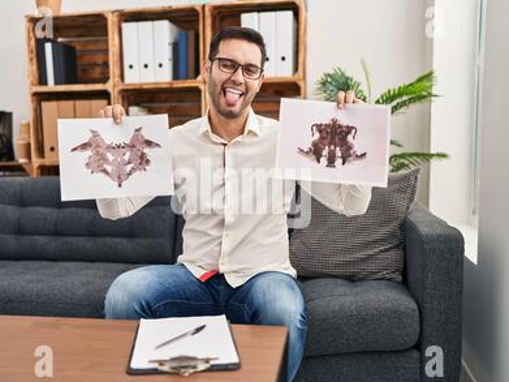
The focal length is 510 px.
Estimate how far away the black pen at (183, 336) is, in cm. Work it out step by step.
Edge pixels: (154, 348), (206, 326)
True span parallel to the image plane: about 11.8 cm
Apparent span = sqrt((206 - 154)^2 + (348 - 326)^2) = 56 px
Depth = focal length * true span / apparent span = 510 * 11.8 / 56 = 107.5 cm
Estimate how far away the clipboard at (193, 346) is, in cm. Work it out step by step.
Edge pixels: (129, 356), (237, 350)
True span parallel to the image plane: about 20.3 cm
Apparent span = sqrt((237 - 129)^2 + (356 - 350)^2) = 108 px
Depth = focal length * true span / apparent span = 510 * 20.3 / 108 = 95.9 cm
